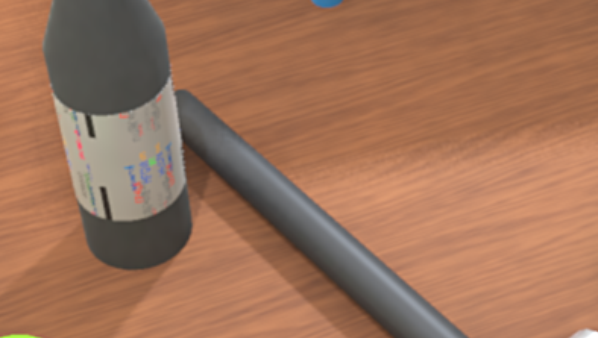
<question>Given 1000 millimeters, is the bottle @ (x=111, y=79) nearer the camera than that? Return a boolean.</question>
<answer>True</answer>
<question>depth from camera for the hammer @ (x=412, y=319)
Give it in millimeters.</question>
<answer>Approx. 635 millimeters.</answer>
<question>Find out if the spot at pixel (x=184, y=178) is farther than 300 millimeters from the camera
Return a boolean.</question>
<answer>True</answer>
<question>From the camera's point of view, is the spot at pixel (x=506, y=273) more than 1400 millimeters away? Return a boolean.</question>
<answer>False</answer>
<question>What distance separates the spot at pixel (x=69, y=85) from the camera in millimeters?</question>
<answer>Approx. 604 millimeters.</answer>
<question>How much distance separates the camera from the spot at pixel (x=333, y=316) in millimeters?</question>
<answer>Approx. 668 millimeters.</answer>
<question>How distant is the hammer @ (x=412, y=319) from the bottle @ (x=111, y=79) in millimeters?</question>
<answer>Approx. 187 millimeters.</answer>
